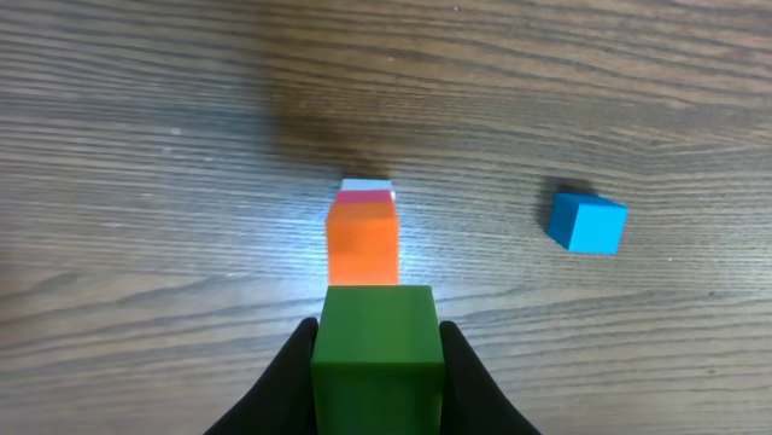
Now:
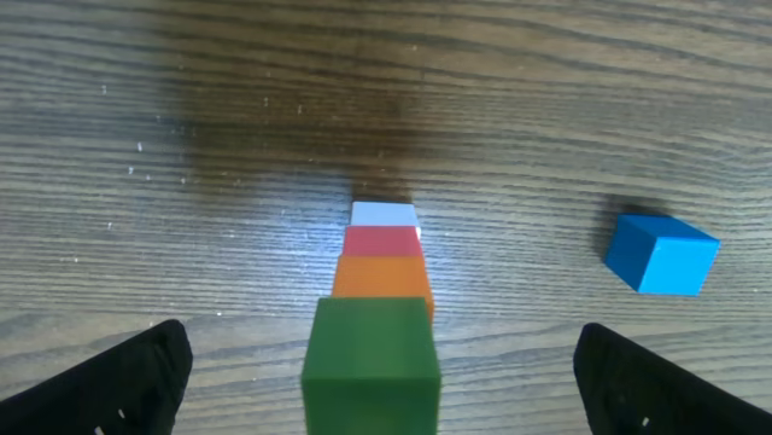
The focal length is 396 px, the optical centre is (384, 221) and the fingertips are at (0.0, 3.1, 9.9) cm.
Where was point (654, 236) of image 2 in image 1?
[578, 204]
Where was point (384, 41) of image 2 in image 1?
[368, 53]
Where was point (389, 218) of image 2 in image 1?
[371, 193]
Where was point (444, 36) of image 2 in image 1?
[413, 51]
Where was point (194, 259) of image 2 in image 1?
[213, 226]
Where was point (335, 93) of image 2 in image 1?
[330, 92]
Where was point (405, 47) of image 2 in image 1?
[384, 58]
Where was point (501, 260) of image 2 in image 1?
[463, 230]
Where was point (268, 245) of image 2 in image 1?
[273, 215]
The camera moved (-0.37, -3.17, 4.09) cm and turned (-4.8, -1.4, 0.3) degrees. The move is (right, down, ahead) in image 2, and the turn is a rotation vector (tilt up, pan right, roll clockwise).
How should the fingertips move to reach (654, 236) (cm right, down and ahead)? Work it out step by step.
Match in image 1: (578, 204)
Lens distortion: small
With the camera's turn undone = (578, 204) rotated by (4.8, 1.4, -0.3) degrees = (591, 169)
Parallax in y = 169 - 236 = -67 px
Pixels from centre = 169 - 221 = -52 px
Depth = (focal length · move down - pixels from centre · move ahead) / parallax = (396 · (-3.17) - (-52) · 4.09) / (-67) = (-1255.32 - (-212.68)) / (-67) = -1042.64 / (-67) = 15.6 cm
Right of the camera = (x - centre x) · depth / focal length = (654 - 384) · 15.6 / 396 = 10.6 cm
Down from the camera = (y - centre y) · depth / focal length = (236 - 221) · 15.6 / 396 = 0.6 cm
Offset = (right, down, depth) - fingertips = (10.6, 0.6, 15.6) - (0.0, 3.1, 9.9) = (10.6, -2.5, 5.7) cm
Between the fingers? no
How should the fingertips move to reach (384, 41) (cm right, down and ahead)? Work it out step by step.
Match in image 1: (368, 53)
Lens distortion: small
With the camera's turn undone = (368, 53) rotated by (4.8, 1.4, -0.3) degrees = (376, 13)
Parallax in y = 13 - 41 = -28 px
Pixels from centre = 13 - 221 = -208 px
Depth = (focal length · move down - pixels from centre · move ahead) / parallax = (396 · (-3.17) - (-208) · 4.09) / (-28) = (-1255.32 - (-850.72)) / (-28) = -404.6 / (-28) = 14.5 cm
Right of the camera = (x - centre x) · depth / focal length = (384 - 384) · 14.5 / 396 = 0.0 cm
Down from the camera = (y - centre y) · depth / focal length = (41 - 221) · 14.5 / 396 = -6.6 cm
Offset = (right, down, depth) - fingertips = (0.0, -6.6, 14.5) - (0.0, 3.1, 9.9) = (0.0, -9.7, 4.6) cm
Between the fingers? no
